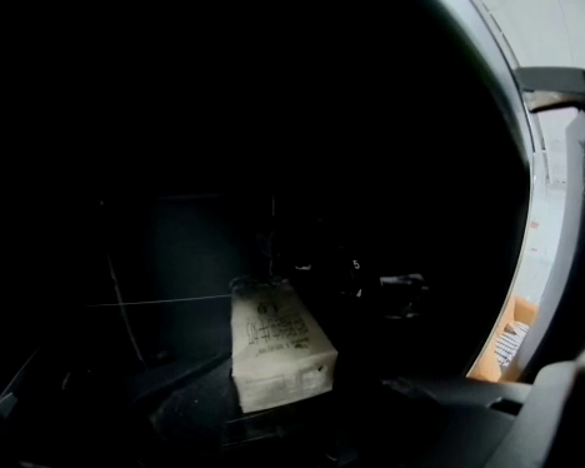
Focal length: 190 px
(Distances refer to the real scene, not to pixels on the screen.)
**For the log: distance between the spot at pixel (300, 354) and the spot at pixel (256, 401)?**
0.034 metres

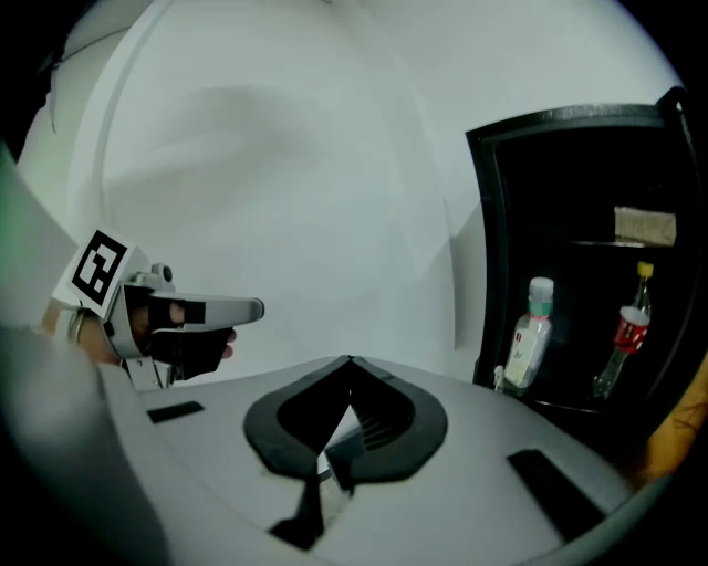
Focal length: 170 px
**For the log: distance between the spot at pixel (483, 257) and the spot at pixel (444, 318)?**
0.281 metres

